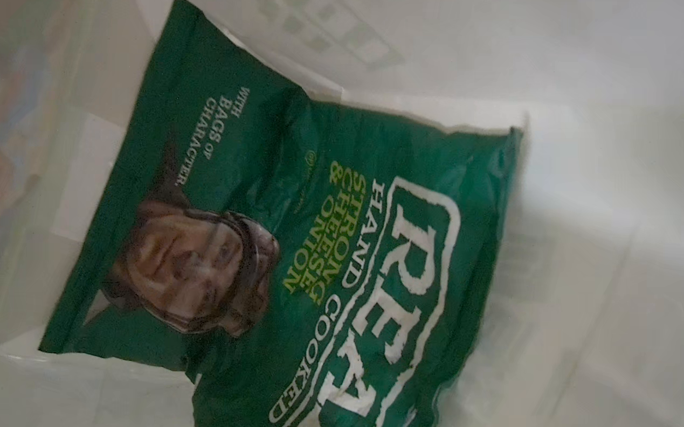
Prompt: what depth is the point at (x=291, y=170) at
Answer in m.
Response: 0.217 m

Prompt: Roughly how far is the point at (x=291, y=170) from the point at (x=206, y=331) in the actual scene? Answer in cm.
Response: 10.5 cm

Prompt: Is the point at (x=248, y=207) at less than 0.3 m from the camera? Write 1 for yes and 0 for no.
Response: 1

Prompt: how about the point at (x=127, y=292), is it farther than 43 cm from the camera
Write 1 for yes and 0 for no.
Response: 0

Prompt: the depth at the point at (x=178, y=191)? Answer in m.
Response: 0.215 m

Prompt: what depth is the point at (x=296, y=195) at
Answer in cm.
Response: 21.6 cm

